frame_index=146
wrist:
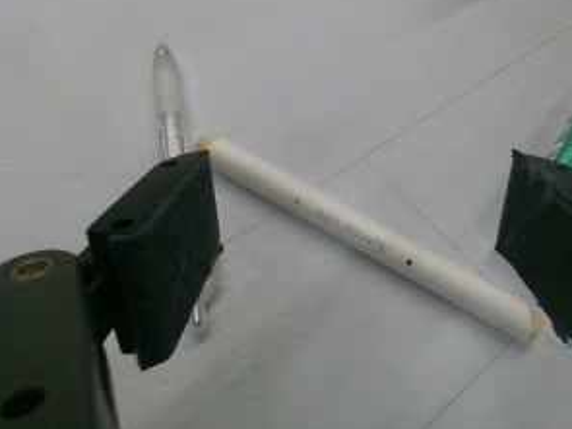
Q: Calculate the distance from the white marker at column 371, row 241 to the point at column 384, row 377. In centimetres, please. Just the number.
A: 4.6
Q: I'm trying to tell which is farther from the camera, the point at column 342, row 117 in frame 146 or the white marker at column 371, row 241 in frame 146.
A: point at column 342, row 117 in frame 146
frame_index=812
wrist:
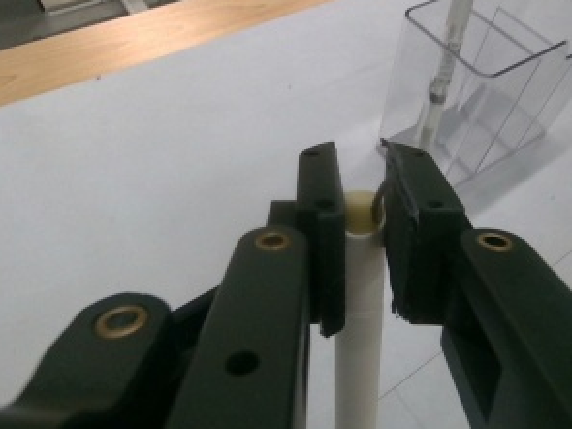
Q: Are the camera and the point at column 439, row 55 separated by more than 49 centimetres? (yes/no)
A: no
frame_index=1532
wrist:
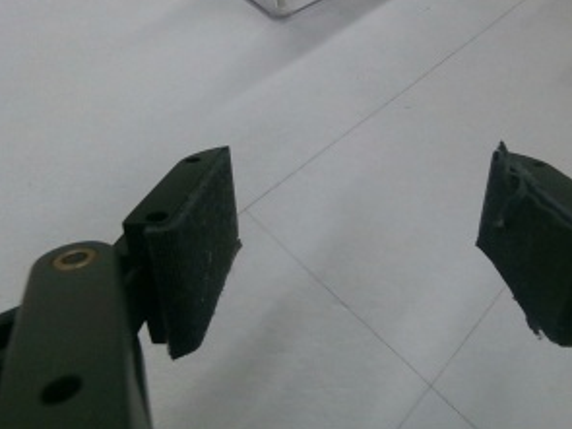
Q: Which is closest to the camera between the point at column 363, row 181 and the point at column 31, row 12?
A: point at column 363, row 181
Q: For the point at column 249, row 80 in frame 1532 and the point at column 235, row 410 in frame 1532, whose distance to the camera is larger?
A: point at column 249, row 80 in frame 1532
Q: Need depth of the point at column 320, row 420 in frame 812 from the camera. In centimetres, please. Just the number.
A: 19.8
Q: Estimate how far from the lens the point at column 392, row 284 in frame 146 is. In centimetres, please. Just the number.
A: 15.2
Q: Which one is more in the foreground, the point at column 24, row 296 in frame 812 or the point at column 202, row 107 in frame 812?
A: point at column 24, row 296 in frame 812
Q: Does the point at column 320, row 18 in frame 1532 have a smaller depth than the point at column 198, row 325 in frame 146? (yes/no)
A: no
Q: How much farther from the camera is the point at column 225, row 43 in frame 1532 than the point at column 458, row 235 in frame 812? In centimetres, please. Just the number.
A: 13.7
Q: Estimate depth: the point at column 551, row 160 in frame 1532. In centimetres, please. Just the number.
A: 18.4
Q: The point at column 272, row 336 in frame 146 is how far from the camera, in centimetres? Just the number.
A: 14.4
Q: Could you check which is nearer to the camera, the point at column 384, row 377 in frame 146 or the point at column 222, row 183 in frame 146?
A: point at column 384, row 377 in frame 146
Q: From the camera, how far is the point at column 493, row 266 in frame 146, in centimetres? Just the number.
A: 15.2
